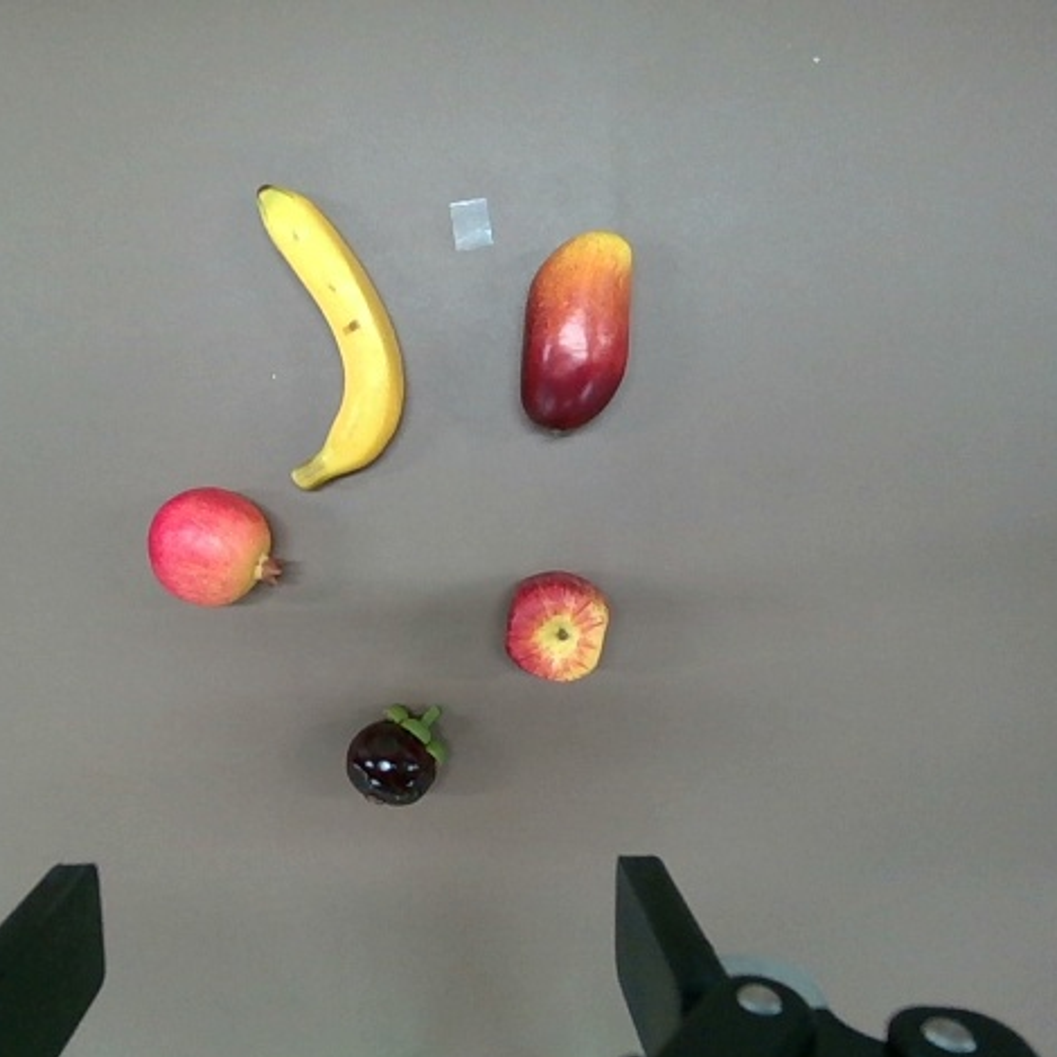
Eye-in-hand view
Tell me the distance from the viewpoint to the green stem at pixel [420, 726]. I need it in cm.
59.5 centimeters
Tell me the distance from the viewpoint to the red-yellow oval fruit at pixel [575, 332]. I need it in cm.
50.9 centimeters
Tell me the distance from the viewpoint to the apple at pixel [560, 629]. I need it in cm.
54.0 centimeters
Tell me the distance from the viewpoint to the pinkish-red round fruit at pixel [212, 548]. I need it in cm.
54.3 centimeters
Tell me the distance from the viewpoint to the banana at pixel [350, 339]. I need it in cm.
54.4 centimeters
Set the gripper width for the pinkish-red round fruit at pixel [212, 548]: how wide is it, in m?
0.078 meters
